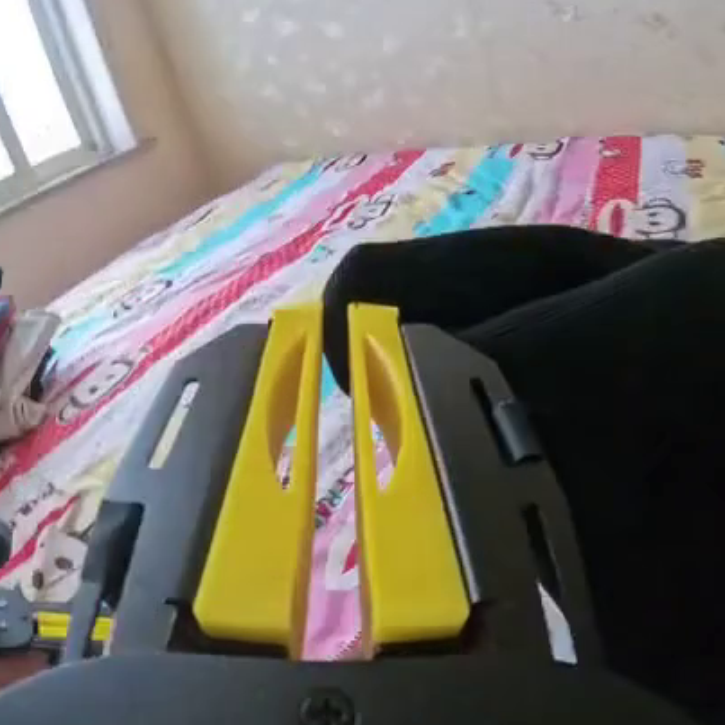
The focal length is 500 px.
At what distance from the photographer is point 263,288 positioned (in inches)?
41.64

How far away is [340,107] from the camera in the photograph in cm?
179.5

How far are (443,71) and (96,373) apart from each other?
142.5 cm

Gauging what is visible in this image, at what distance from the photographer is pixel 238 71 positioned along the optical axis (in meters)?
1.915

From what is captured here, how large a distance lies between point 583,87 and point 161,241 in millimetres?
1460

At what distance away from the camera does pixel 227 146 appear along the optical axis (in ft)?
7.293

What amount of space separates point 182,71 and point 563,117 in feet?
5.755

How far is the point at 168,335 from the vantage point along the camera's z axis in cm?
99.3

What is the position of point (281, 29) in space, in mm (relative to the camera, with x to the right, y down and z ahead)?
(-305, -1306, 1698)

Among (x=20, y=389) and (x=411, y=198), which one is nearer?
(x=20, y=389)

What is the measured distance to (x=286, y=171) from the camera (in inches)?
77.30

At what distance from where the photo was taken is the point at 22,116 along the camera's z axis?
1.780m

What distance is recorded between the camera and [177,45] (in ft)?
6.490

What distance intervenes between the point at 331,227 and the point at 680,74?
1.130m

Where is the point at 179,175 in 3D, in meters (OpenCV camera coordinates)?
(-0.872, -0.887, 2.190)

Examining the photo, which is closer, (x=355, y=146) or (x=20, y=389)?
(x=20, y=389)

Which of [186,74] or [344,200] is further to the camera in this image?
[186,74]

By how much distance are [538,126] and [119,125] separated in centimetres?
180.2

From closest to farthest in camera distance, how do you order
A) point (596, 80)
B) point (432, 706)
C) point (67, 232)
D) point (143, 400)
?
point (432, 706), point (143, 400), point (596, 80), point (67, 232)

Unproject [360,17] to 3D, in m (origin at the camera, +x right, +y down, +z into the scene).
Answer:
(0.010, -1.215, 1.524)

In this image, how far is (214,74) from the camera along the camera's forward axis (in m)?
1.983

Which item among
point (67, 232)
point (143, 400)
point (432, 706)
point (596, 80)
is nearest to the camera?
point (432, 706)

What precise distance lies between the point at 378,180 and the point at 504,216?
547 mm
